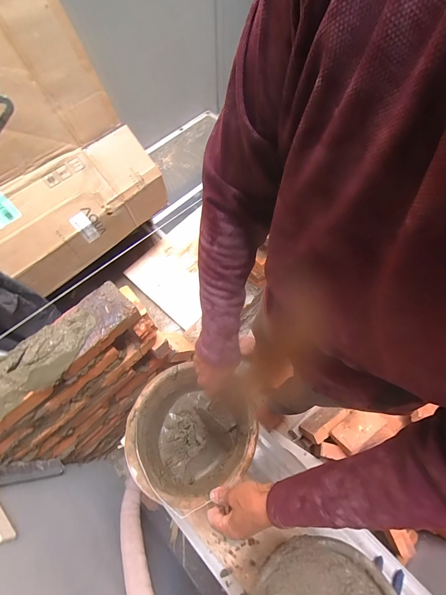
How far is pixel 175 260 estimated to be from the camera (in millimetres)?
1363

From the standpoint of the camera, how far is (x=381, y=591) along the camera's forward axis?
428 millimetres

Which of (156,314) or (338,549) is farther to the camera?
(156,314)

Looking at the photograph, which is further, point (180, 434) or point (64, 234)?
point (64, 234)

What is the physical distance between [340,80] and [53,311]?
1140 millimetres

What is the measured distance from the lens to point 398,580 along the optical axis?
1.784 ft

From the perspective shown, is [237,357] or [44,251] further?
[44,251]

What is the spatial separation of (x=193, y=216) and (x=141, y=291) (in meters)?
0.494

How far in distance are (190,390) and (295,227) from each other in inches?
20.09

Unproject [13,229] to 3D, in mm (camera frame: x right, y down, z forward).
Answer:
(-643, -209, 845)

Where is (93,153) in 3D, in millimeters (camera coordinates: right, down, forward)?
(-439, -487, 930)

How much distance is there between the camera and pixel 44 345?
497mm

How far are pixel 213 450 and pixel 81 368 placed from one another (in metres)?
0.339

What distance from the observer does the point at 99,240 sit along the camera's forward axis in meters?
1.018

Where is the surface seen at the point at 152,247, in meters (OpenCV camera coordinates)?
(-0.358, -0.252, 1.400)

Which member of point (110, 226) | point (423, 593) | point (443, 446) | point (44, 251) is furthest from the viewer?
point (110, 226)

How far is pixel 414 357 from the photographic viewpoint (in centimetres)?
19.7

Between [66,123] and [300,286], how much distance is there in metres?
0.967

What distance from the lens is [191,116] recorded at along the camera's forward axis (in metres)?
1.854

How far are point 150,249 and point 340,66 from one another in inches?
51.82

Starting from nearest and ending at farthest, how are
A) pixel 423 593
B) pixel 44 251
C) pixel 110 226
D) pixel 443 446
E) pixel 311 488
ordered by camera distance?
pixel 443 446 → pixel 311 488 → pixel 423 593 → pixel 44 251 → pixel 110 226

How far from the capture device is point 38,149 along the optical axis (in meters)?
0.824

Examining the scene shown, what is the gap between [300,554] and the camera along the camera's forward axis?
1.415ft
